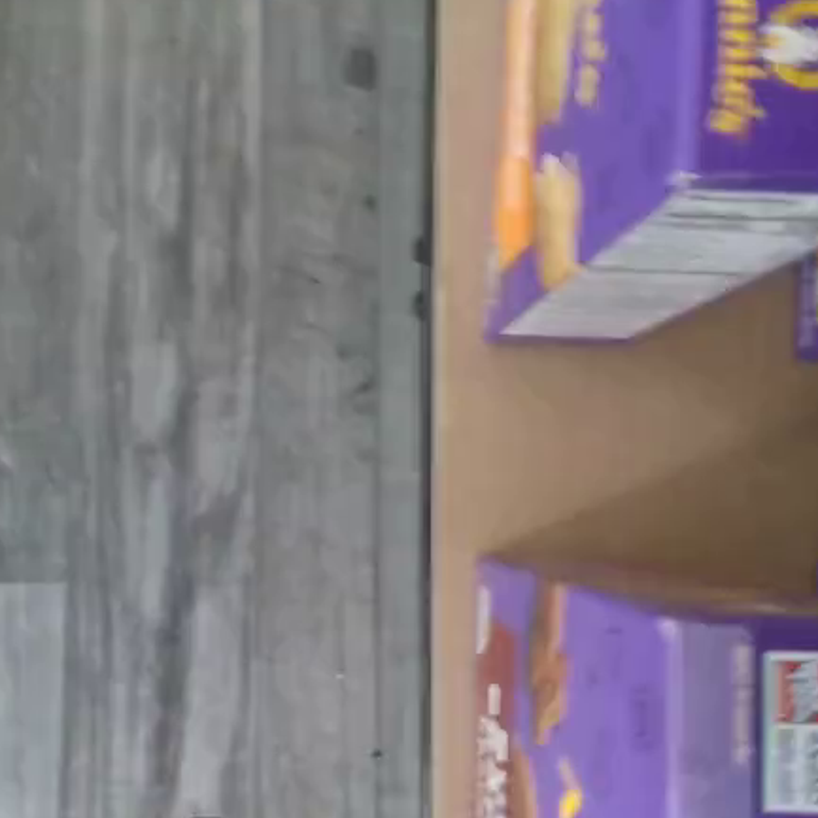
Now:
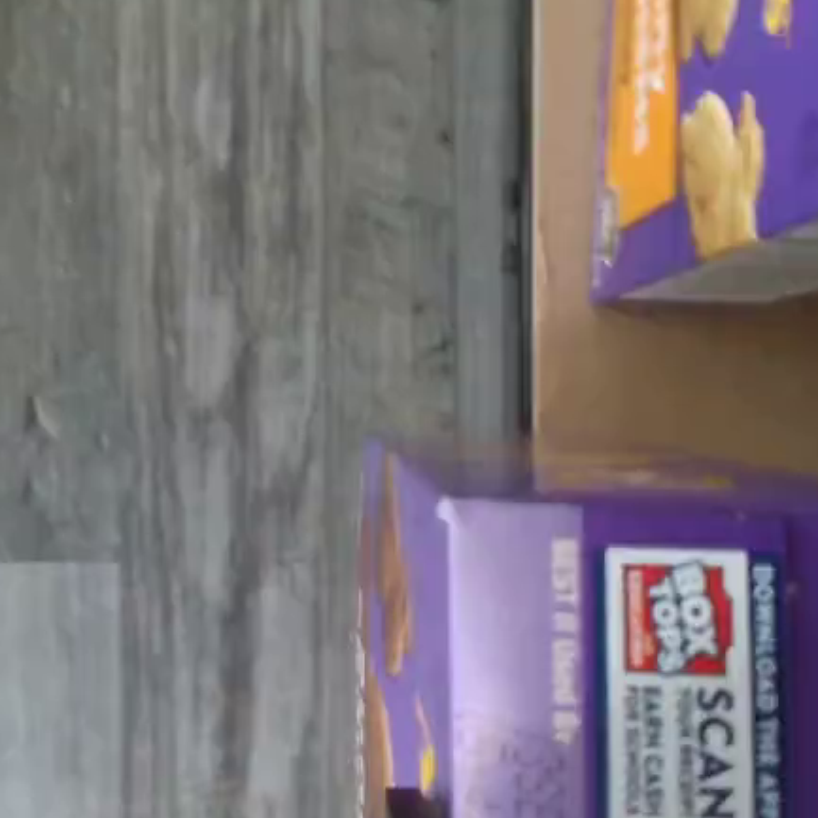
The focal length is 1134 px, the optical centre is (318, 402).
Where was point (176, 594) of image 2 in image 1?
[118, 614]
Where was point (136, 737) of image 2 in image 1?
[77, 749]
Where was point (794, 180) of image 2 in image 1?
[596, 212]
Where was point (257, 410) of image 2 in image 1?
[197, 447]
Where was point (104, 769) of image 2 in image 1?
[46, 779]
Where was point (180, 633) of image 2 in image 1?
[120, 651]
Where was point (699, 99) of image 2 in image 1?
[545, 159]
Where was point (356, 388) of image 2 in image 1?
[286, 427]
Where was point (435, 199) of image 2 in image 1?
[359, 261]
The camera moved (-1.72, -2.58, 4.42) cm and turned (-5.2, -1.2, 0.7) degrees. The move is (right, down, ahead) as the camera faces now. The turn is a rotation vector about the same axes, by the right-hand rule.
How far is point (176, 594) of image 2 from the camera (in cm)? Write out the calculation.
Same point in image 1: (118, 614)
Lens distortion: small
With the camera's turn undone = (118, 614) rotated by (5.2, 1.2, -0.7) degrees = (147, 511)
Parallax in y = 511 - 594 = -83 px
Pixels from centre = 511 - 402 = 109 px
Depth = (focal length * move down - pixels from centre * move ahead) / parallax = (1134 * (-2.58) - 109 * 4.42) / (-83) = (-2925.72 - 481.78) / (-83) = -3407.5 / (-83) = 41.1 cm
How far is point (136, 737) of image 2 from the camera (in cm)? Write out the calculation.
Same point in image 1: (77, 749)
Lens distortion: small
With the camera's turn undone = (77, 749) rotated by (5.2, 1.2, -0.7) degrees = (111, 641)
Parallax in y = 641 - 737 = -96 px
Pixels from centre = 641 - 402 = 239 px
Depth = (focal length * move down - pixels from centre * move ahead) / parallax = (1134 * (-2.58) - 239 * 4.42) / (-96) = (-2925.72 - 1056.38) / (-96) = -3982.1 / (-96) = 41.5 cm
